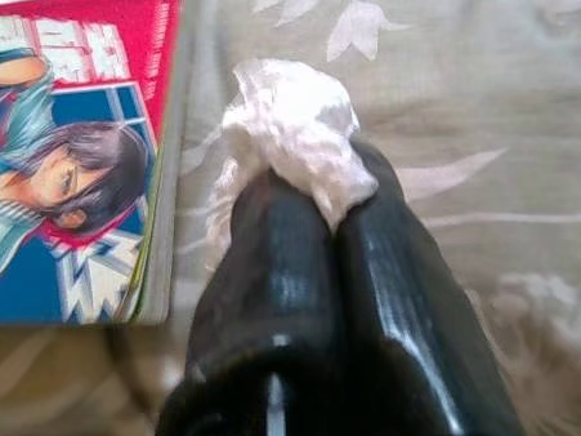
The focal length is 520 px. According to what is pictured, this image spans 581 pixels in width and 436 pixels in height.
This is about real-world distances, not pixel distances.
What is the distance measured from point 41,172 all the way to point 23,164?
1.1 centimetres

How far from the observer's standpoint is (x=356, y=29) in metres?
0.22

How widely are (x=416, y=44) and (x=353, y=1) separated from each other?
0.122 feet

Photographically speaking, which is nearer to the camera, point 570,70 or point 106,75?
point 570,70

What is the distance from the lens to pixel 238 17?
0.23 metres

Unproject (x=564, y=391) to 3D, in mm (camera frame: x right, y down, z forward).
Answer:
(89, 56, 163)

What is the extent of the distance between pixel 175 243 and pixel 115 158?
4.2 centimetres

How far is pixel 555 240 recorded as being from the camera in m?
0.17

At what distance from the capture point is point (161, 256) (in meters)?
0.19

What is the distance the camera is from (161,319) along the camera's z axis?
184 millimetres

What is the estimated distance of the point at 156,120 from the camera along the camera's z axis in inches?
8.11

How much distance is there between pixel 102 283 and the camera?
186 millimetres

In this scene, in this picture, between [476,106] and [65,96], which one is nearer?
[476,106]

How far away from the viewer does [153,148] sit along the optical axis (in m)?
0.20

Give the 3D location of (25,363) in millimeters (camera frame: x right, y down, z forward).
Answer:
(-105, 57, 207)

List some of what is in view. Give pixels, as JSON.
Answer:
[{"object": "white wad", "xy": [290, 129]}]

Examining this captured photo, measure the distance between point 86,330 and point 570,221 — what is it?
178mm
